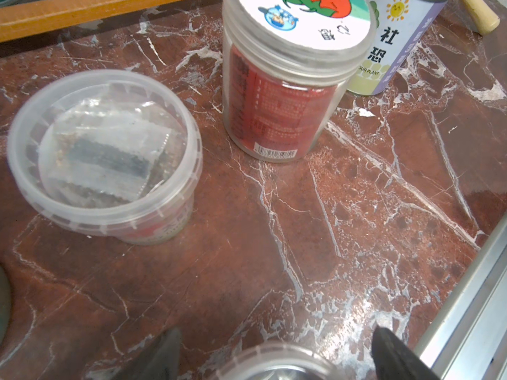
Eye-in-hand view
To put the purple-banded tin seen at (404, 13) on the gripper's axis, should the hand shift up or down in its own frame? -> up
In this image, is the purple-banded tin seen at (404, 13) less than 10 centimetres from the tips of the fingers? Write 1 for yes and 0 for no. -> 0
